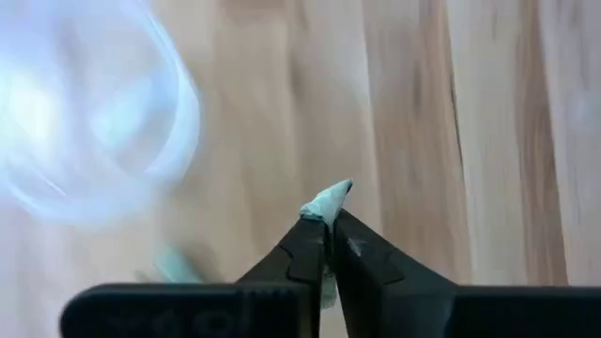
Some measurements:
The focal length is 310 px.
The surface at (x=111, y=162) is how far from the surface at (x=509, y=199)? about 23.4 cm
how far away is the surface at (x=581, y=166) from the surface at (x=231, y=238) about 18.9 cm
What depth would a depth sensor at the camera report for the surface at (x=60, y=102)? about 20.0 cm
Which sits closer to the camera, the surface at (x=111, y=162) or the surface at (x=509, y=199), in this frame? the surface at (x=509, y=199)
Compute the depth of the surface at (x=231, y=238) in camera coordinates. about 18.1 cm
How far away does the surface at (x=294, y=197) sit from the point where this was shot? about 17.5 cm
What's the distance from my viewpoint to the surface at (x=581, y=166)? about 15.1 cm
